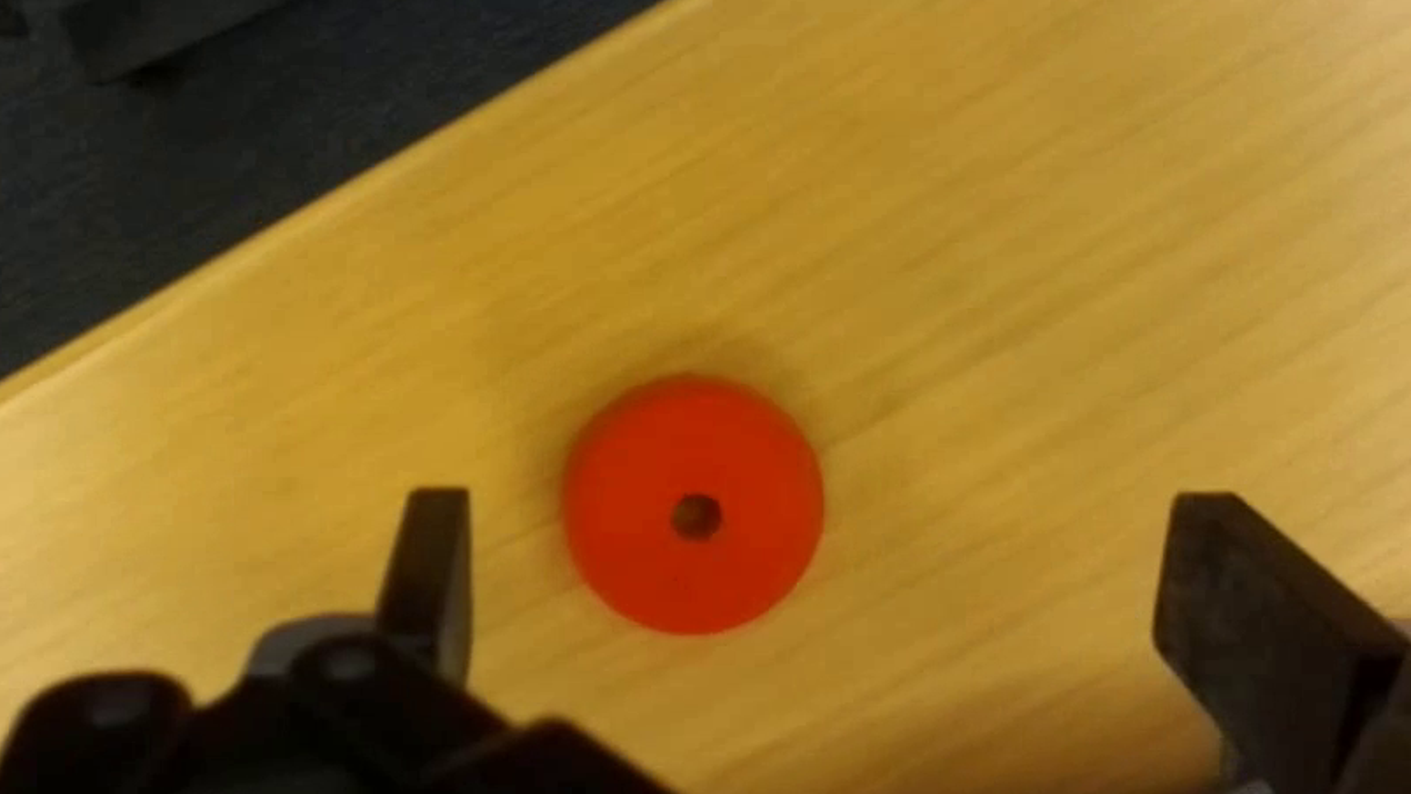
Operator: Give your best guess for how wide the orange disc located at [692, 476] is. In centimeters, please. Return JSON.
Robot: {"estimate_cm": 3.6}
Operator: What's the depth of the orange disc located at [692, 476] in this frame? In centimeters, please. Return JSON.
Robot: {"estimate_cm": 17.9}
